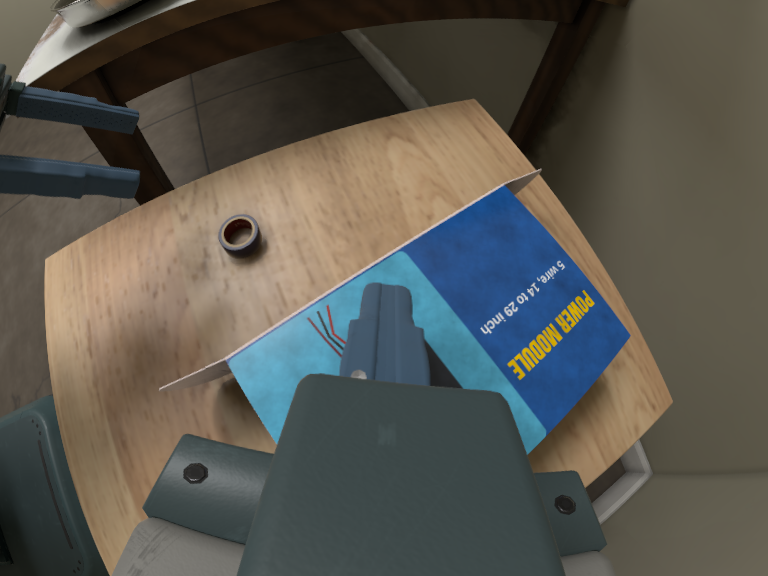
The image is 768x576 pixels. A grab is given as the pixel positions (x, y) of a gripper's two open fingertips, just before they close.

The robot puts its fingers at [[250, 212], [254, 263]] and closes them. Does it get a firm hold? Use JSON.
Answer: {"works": true}

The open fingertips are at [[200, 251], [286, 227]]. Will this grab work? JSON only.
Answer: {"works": true}

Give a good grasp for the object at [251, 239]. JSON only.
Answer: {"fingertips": [[213, 255], [270, 223]]}

